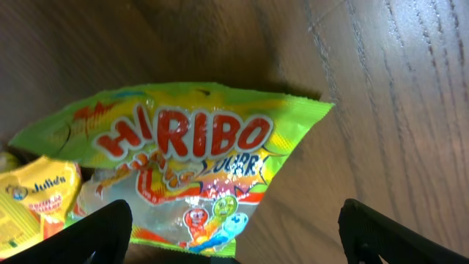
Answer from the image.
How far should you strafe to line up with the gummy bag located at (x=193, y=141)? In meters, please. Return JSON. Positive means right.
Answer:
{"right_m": -0.021}
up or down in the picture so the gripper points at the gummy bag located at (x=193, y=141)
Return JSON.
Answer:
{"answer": "up"}
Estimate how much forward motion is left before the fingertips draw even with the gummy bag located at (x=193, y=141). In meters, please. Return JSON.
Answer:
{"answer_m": 0.039}
